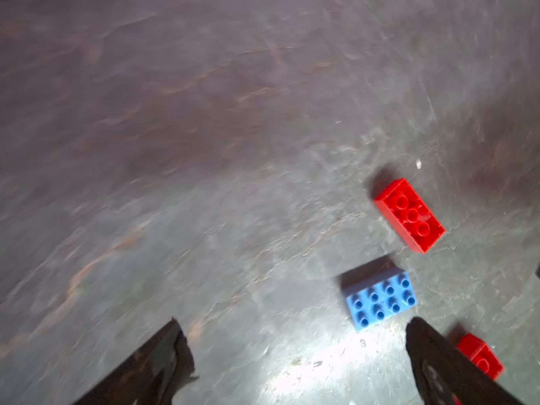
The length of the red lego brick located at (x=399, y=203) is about 3in.
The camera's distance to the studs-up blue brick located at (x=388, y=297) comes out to 8in.
